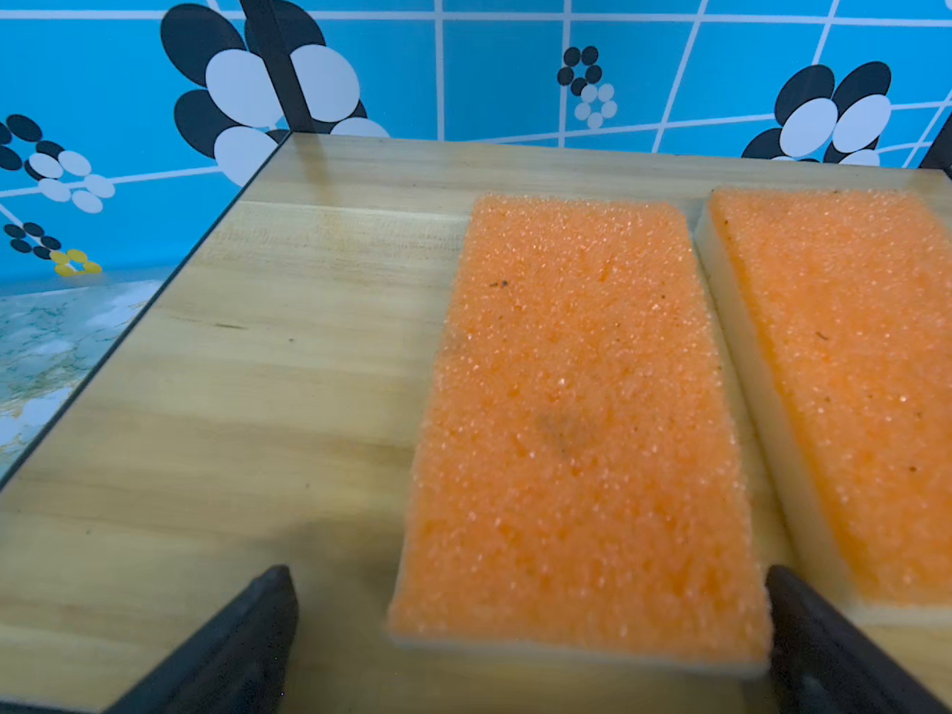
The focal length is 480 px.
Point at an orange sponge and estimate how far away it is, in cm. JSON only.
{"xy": [581, 541], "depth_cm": 8.9}
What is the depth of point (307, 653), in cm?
9.4
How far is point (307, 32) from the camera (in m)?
0.35
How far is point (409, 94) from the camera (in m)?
0.40
